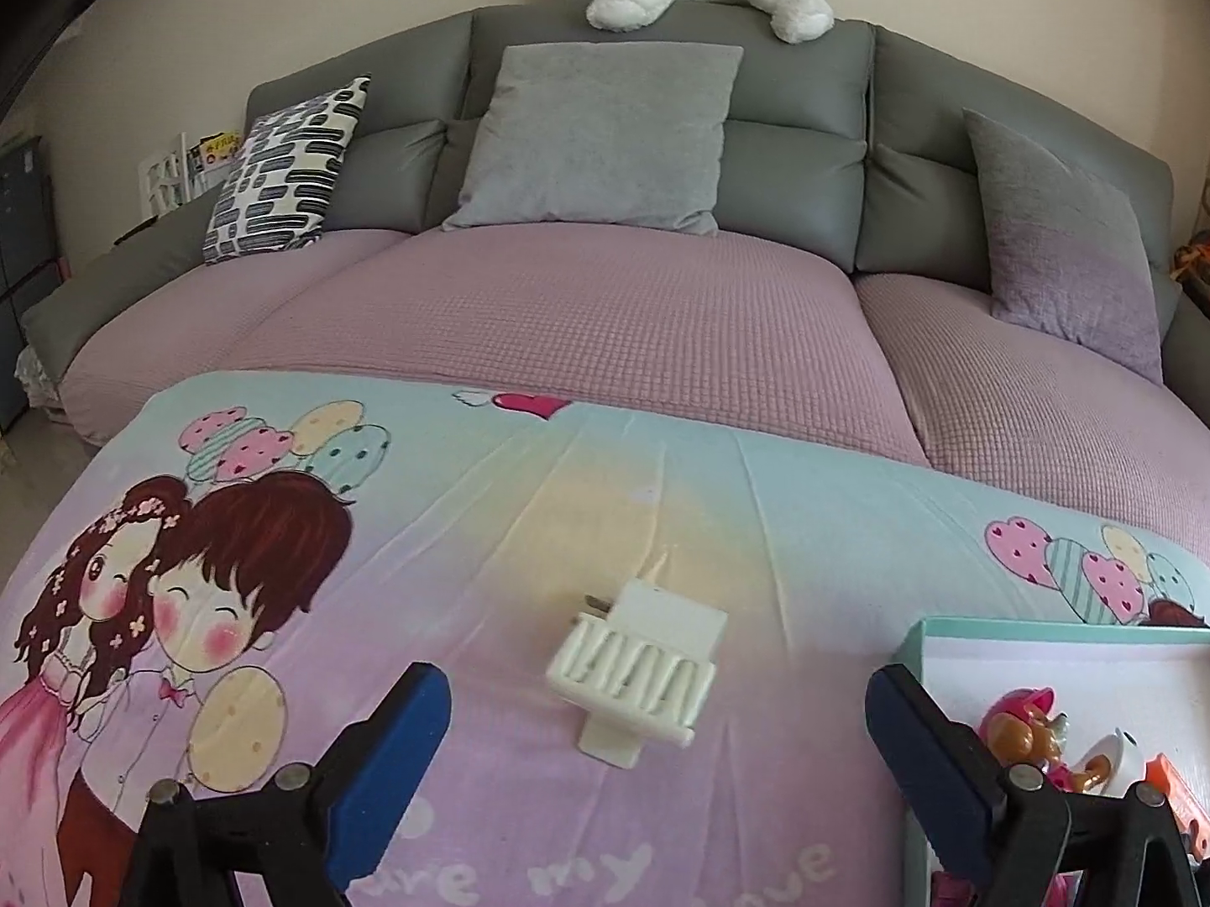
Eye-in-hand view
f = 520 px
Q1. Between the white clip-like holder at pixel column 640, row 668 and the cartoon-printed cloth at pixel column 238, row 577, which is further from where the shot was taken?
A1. cartoon-printed cloth

